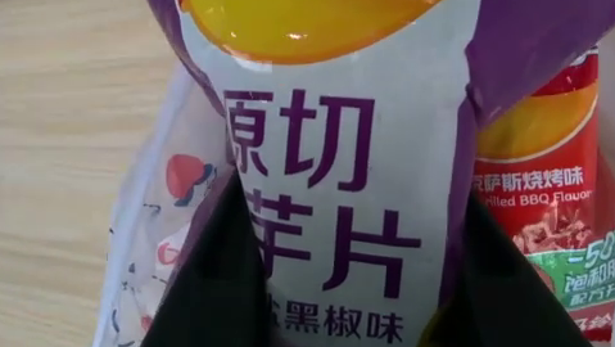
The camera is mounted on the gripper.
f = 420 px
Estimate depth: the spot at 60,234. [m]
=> about 0.327 m
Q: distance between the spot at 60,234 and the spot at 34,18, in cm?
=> about 21.5 cm
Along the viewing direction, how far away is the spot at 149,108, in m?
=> about 0.324 m
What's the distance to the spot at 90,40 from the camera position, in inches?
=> about 14.2 in
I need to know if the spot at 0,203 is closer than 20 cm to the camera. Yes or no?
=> no
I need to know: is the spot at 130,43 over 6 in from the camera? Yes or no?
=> yes
